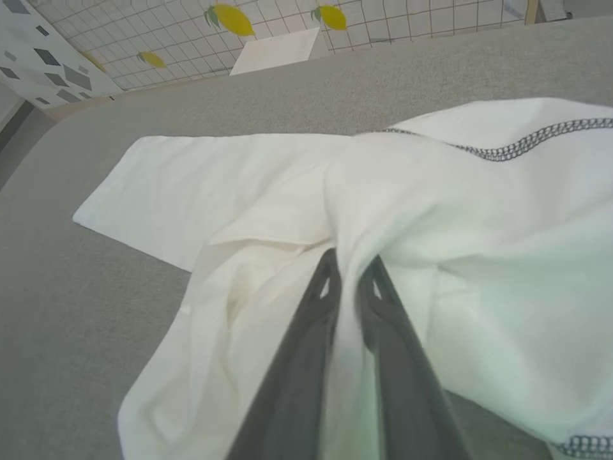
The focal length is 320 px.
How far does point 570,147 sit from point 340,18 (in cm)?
75.0

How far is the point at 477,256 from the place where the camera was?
0.116 m

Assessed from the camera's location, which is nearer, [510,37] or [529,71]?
[529,71]

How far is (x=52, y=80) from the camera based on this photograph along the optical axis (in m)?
1.216

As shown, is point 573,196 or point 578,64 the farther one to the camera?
point 578,64

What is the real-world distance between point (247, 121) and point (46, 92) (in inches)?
56.95

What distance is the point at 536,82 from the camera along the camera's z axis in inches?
7.62

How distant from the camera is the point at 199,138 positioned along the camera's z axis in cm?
30.0

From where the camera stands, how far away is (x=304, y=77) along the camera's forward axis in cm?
30.2

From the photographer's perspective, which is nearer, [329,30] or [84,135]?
[84,135]

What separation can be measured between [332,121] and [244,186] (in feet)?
0.278

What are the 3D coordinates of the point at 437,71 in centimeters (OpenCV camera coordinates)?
(10.3, -12.4, 23.5)

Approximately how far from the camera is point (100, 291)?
0.830 feet

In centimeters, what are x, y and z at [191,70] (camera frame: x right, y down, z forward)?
(-35.3, -49.3, 100.5)

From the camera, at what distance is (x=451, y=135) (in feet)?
0.560

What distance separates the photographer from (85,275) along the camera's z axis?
269 millimetres

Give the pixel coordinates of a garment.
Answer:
[506, 255]

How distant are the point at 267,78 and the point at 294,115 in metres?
0.089
